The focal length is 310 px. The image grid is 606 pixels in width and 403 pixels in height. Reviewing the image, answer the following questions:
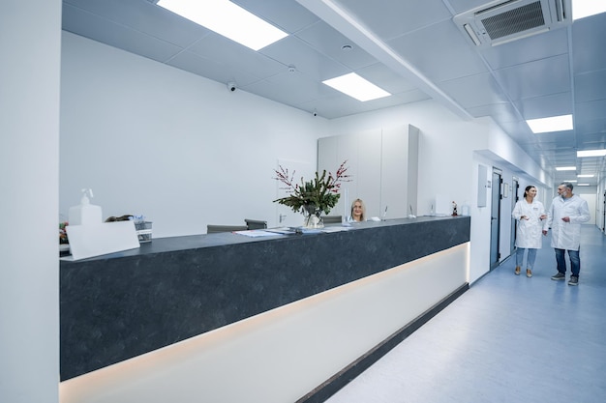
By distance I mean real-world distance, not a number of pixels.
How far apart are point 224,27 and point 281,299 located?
267 centimetres

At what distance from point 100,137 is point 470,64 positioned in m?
4.10

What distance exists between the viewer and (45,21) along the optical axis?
1.03m

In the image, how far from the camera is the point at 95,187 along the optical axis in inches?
137

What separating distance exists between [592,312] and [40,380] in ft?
18.1

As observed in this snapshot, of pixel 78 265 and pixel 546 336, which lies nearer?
pixel 78 265

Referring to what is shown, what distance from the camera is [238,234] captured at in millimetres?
2057

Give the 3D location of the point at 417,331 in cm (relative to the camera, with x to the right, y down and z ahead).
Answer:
(124, 140, 340)

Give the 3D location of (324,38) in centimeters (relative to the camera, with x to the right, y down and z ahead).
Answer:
(22, -164, 315)

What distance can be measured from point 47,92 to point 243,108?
4.02m

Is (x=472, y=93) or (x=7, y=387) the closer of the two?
(x=7, y=387)

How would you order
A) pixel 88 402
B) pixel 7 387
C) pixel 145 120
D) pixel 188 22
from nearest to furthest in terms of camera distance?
pixel 7 387 < pixel 88 402 < pixel 188 22 < pixel 145 120

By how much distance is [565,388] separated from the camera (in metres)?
2.41

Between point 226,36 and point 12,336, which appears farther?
point 226,36

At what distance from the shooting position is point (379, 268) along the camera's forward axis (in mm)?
2717

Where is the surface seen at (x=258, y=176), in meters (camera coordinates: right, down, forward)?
(-0.72, -0.41, 5.15)

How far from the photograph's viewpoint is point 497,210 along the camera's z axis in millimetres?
6555

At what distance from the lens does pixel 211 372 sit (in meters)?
1.59

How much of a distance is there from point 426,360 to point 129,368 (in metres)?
2.44

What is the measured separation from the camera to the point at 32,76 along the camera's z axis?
3.31 ft

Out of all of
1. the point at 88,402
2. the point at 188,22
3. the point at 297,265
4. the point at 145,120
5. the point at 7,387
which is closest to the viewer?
the point at 7,387

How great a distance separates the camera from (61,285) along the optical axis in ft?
3.51

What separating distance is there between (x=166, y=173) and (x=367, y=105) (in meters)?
3.48
